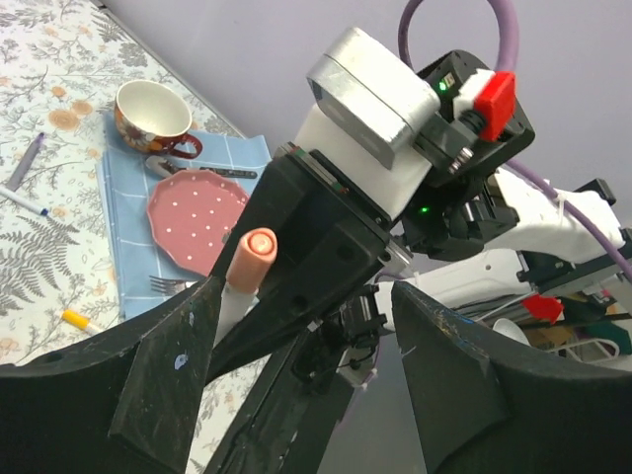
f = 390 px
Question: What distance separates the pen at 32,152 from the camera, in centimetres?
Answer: approx. 52.6 cm

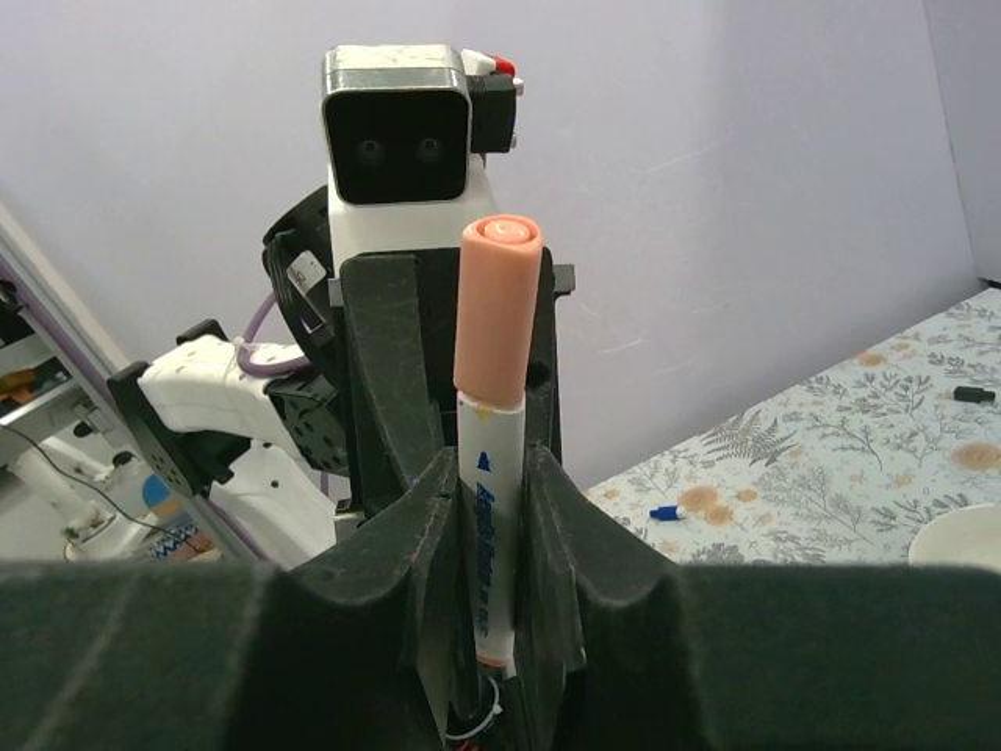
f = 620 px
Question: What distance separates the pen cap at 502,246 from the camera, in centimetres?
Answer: approx. 9.2 cm

